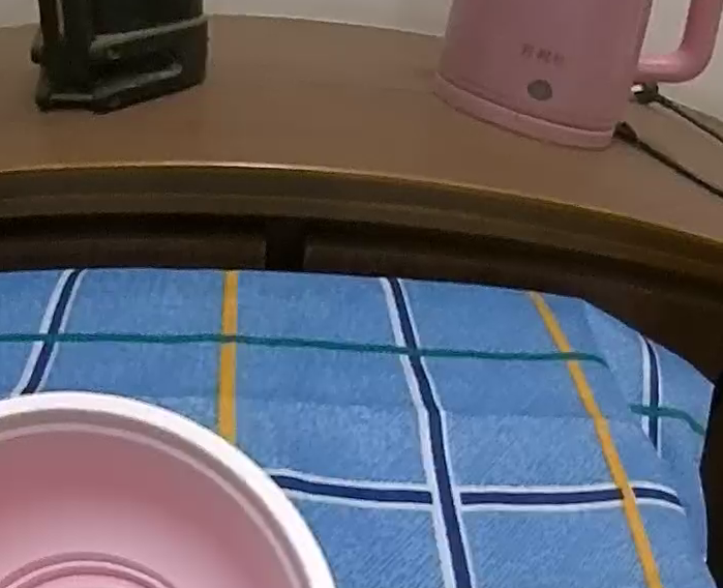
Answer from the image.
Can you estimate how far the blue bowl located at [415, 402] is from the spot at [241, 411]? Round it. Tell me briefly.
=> I'd need a view that shows the blue bowl, and this one doesn't.
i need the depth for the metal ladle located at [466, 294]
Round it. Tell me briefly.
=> I can't answer that: there isn't a metal ladle in the photo.
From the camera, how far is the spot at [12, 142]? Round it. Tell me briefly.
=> 0.31 meters, roughly.
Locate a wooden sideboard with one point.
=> [313, 151]
